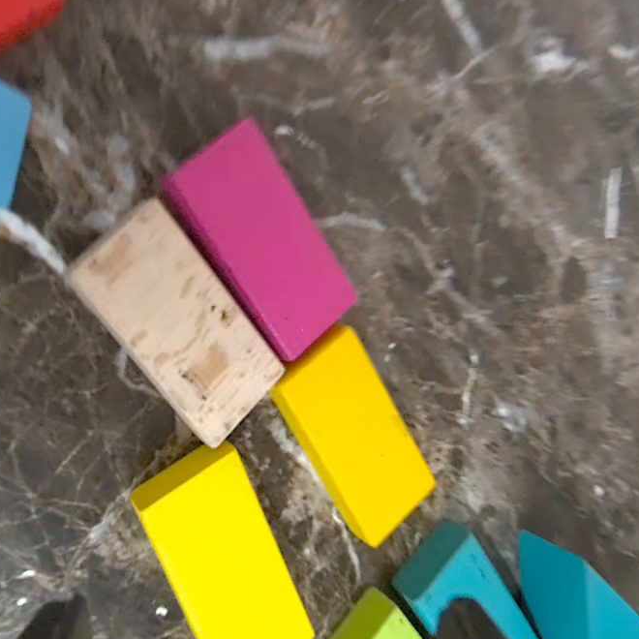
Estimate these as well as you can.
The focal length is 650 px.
- physical length of the small yellow block at (332,398): 2.4 inches
- the small yellow block at (332,398) est. width: 1.2 inches
